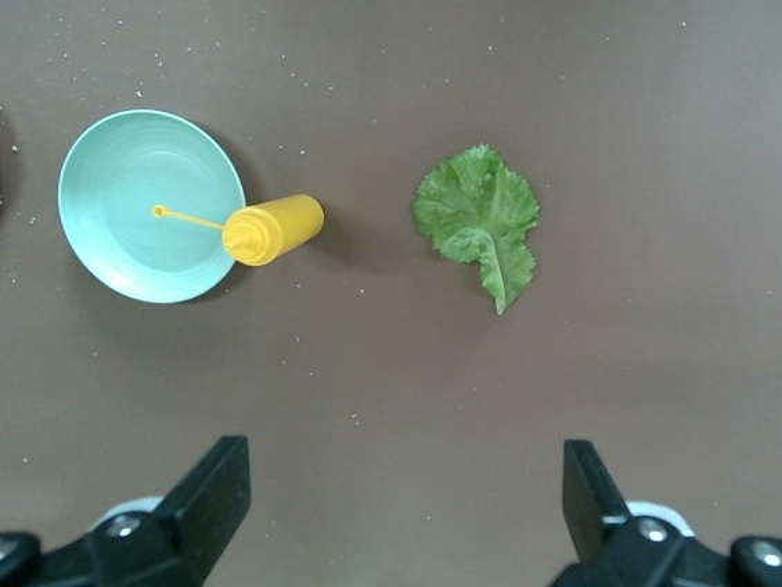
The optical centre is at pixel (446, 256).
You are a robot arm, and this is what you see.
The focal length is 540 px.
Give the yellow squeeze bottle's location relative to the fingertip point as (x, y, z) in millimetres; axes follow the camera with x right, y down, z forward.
(-134, -78, 251)
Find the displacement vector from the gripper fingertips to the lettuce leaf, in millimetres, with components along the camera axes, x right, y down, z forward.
(40, -111, 380)
